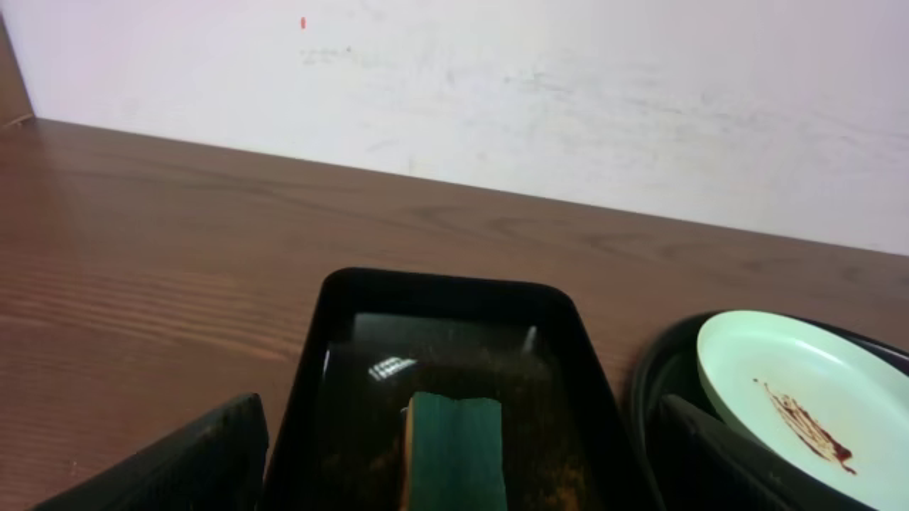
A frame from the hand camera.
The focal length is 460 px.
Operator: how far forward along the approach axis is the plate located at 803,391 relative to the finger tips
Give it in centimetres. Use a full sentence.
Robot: The approach-axis offset between the TCP and the plate located at 803,391 is 20.0 cm.
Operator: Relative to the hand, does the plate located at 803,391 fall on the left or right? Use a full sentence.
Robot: Compared with the jaws, the plate located at 803,391 is off to the right.
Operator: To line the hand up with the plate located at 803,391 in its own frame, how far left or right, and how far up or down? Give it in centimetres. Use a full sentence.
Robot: The in-plane displacement from the gripper axis to the plate located at 803,391 amounts to 26.6 cm right and 17.6 cm down.
